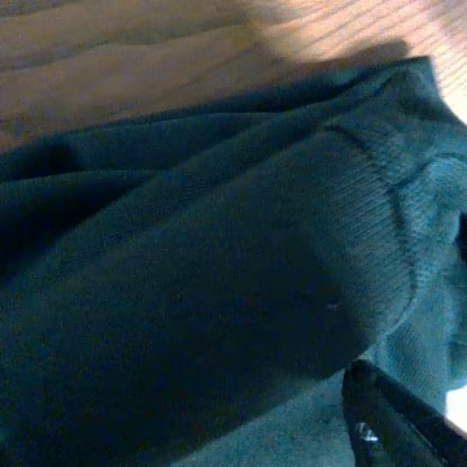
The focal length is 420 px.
[request] Is it a move to the right to line the TCP up with the garment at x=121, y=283?
[reply] No
